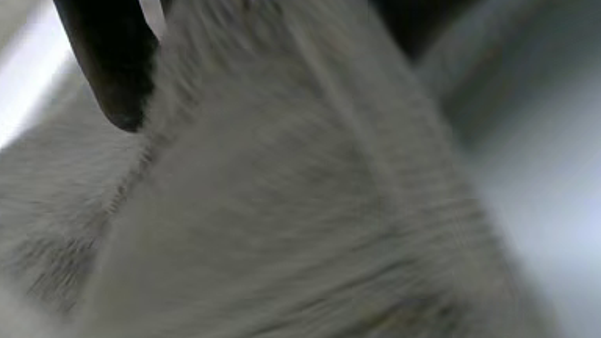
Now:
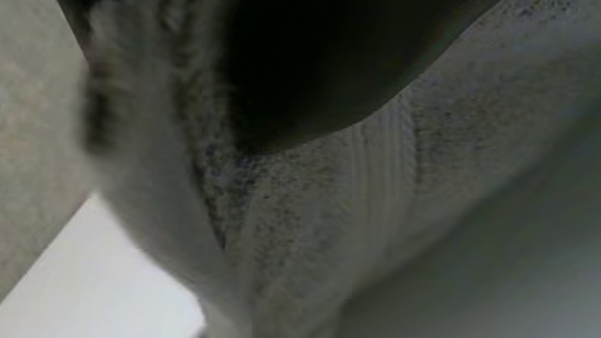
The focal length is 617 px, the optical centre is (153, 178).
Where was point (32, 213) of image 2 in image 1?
out of view
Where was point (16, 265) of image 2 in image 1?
out of view
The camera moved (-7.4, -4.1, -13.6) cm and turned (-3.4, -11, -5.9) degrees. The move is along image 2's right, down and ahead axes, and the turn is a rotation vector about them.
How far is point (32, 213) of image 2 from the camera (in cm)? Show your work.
Same point in image 1: out of view, so can't triangulate
Depth by eye ≈ 76.8 cm
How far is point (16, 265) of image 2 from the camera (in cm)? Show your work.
Same point in image 1: out of view, so can't triangulate
Depth by eye ≈ 76.7 cm
